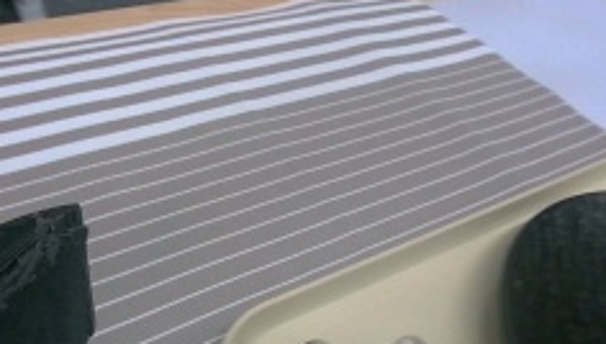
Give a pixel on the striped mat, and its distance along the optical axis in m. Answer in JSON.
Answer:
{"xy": [193, 170], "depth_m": 0.311}

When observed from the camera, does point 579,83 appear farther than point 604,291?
Yes

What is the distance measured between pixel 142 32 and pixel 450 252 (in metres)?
0.28

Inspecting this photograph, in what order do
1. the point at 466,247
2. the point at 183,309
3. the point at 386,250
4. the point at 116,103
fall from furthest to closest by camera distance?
the point at 116,103 > the point at 466,247 > the point at 386,250 > the point at 183,309

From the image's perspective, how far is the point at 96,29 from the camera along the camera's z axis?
1.433 ft

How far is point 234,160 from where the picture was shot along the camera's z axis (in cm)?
32.1

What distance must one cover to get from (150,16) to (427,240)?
0.31 metres

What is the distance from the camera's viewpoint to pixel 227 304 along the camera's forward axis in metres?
0.25

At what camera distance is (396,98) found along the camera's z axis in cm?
39.1

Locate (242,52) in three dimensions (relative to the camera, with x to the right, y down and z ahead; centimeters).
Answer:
(-4.4, -8.6, 41.1)

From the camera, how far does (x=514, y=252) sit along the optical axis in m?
0.27

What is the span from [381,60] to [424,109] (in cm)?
6.4

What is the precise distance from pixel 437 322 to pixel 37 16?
62.68 inches

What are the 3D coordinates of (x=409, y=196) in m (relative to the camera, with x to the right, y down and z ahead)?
(0.061, 0.014, 0.317)

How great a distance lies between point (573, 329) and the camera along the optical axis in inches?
9.51

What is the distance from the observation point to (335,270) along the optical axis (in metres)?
0.27

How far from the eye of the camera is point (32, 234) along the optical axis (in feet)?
0.26
